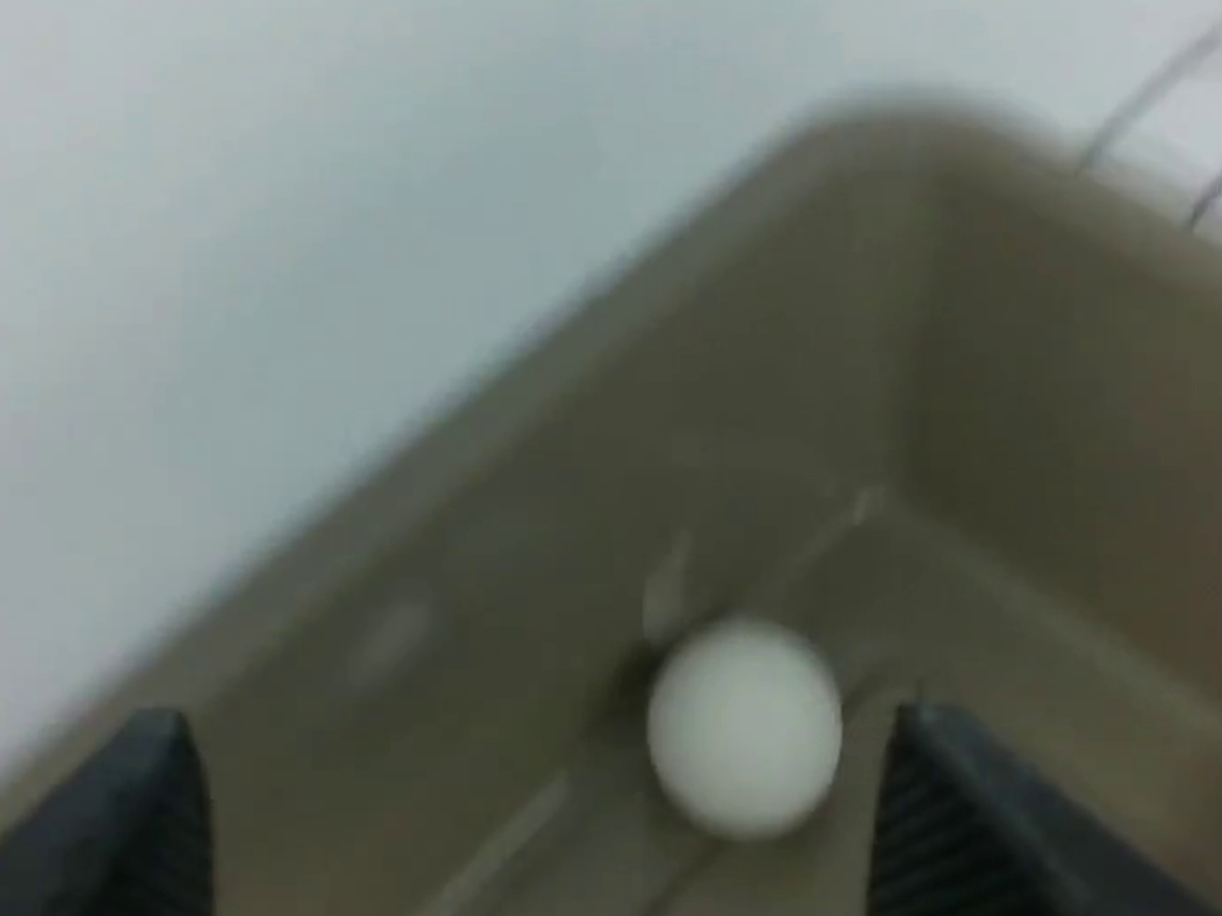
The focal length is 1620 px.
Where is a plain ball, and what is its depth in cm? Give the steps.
Pixel: (742, 699)
Opposite edges: (745, 619), (745, 839)
Size in the image = 839 - 619 = 220 px
Actual size ≈ 4.5 cm
Depth = focal length × actual size / size in the image = 1620 × 4.5 / 220 = 33.1 cm
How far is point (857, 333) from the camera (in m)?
0.35
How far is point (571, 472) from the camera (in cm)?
30.1
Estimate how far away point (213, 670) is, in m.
0.27
